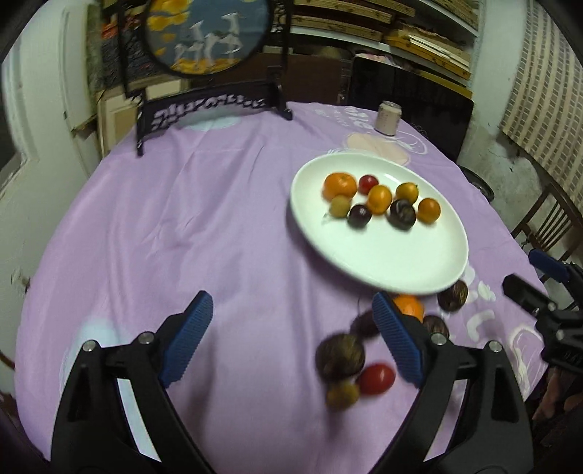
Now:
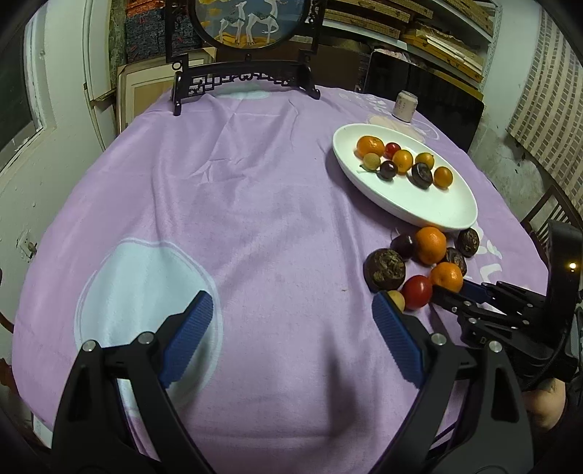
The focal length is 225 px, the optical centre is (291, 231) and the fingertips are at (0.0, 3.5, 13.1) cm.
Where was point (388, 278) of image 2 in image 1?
[341, 370]
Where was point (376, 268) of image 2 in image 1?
[328, 360]
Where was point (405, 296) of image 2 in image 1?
[362, 386]
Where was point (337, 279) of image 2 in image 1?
[284, 371]
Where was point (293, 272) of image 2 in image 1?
[237, 364]
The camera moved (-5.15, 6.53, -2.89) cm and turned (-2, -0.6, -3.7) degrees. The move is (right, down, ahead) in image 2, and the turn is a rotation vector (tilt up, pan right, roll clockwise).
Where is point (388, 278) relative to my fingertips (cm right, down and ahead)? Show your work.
In image 1: (341, 370)
Lens distortion: too large to triangulate
Depth by eye ≈ 17.9 cm
Right of the camera ≈ 8.5 cm
Down from the camera ≈ 4.1 cm
From the fingertips = (right, down, depth) − fingertips = (8.5, 4.1, 17.9) − (0.0, 3.5, 13.1) = (8.5, 0.6, 4.8) cm
Would closing now pinch that exact spot? no
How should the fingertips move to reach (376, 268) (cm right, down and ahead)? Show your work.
In image 1: (328, 360)
Lens distortion: too large to triangulate
Depth by eye ≈ 18.5 cm
Right of the camera ≈ 7.5 cm
Down from the camera ≈ 3.3 cm
From the fingertips = (right, down, depth) − fingertips = (7.5, 3.3, 18.5) − (0.0, 3.5, 13.1) = (7.5, -0.2, 5.4) cm
Would closing now pinch that exact spot? no
